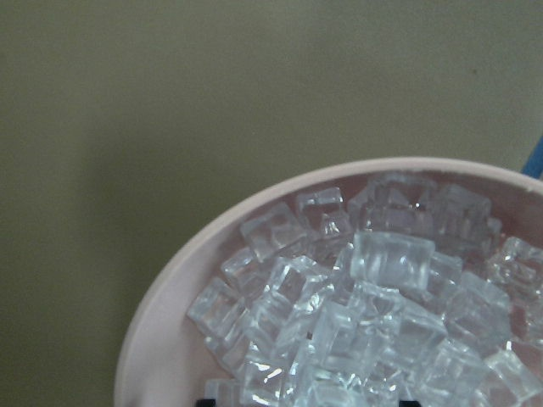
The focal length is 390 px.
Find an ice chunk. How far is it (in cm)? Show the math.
Pixel: (274, 233)
Endpoints: (252, 249), (299, 223)
Size in pixels = sqrt((299 - 252)^2 + (249 - 223)^2) = 54 px
True size: about 2.4 cm
Distance = focal length * true size / size in pixels = 390 * 2.4 / 54 = 17.3 cm
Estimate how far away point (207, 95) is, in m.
0.212
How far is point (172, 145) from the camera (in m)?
0.220
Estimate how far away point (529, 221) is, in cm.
15.1
